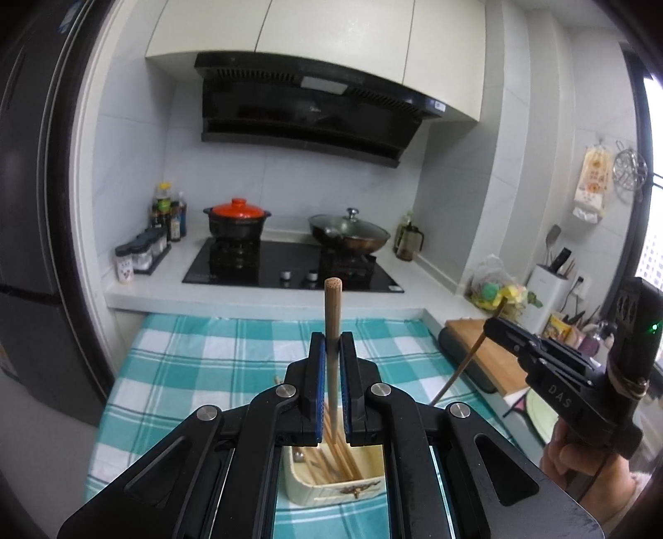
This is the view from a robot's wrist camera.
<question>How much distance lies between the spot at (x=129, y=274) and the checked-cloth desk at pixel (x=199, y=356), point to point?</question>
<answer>Approximately 36.2 cm.</answer>
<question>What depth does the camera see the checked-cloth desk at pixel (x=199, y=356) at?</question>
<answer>Approximately 52.2 cm.</answer>
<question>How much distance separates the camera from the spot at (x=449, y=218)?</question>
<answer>Approximately 101.7 cm.</answer>
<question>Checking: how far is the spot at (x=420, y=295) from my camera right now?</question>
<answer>Approximately 90.3 cm.</answer>
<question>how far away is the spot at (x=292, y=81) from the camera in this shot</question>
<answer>Approximately 69.7 cm.</answer>
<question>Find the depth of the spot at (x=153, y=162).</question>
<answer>Approximately 78.7 cm.</answer>
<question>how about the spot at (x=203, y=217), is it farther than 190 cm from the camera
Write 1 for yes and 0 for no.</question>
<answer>0</answer>
